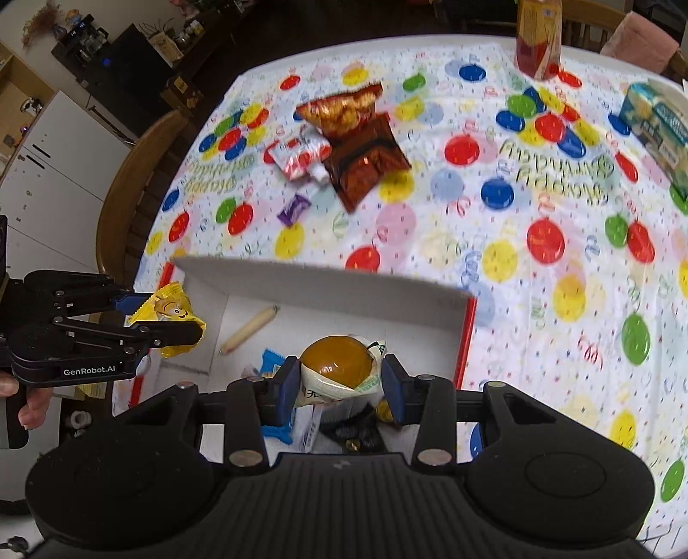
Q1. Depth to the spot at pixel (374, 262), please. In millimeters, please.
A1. Maybe 333 millimeters.

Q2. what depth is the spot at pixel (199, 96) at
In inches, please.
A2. That's 76.6 inches.

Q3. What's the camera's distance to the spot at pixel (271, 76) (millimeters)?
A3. About 527 millimeters from the camera.

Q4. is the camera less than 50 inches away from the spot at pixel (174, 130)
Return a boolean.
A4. True

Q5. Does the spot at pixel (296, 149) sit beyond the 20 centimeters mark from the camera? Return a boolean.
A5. True

